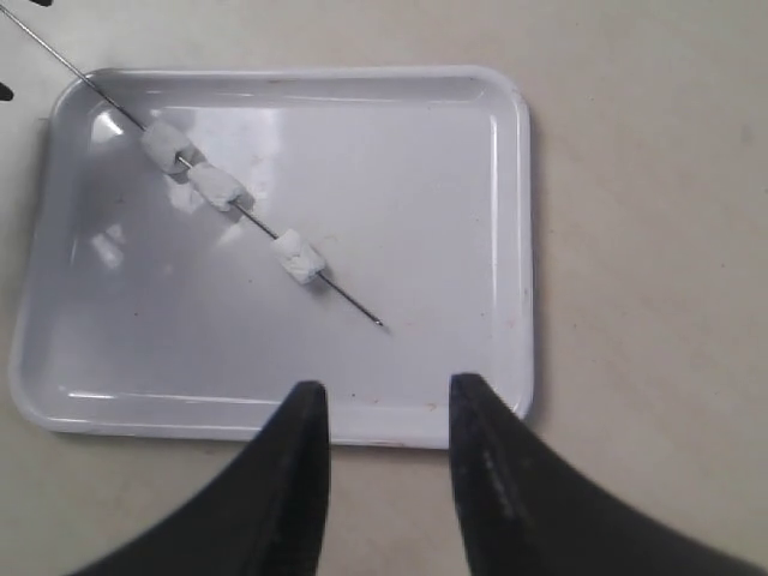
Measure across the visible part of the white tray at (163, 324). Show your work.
Real size ~ 26.1 cm
Opposite edges: (31, 257), (531, 257)
Size in the image = 531 - 31 = 500 px
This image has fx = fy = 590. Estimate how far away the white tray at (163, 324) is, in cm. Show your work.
Depth = focal length * real size / size in the image = 590 * 26.1 / 500 = 30.8 cm
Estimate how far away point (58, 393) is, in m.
0.306
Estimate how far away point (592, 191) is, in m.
0.307
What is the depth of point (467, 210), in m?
0.309
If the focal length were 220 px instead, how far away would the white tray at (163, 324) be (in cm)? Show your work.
Depth = focal length * real size / size in the image = 220 * 26.1 / 500 = 11.5 cm
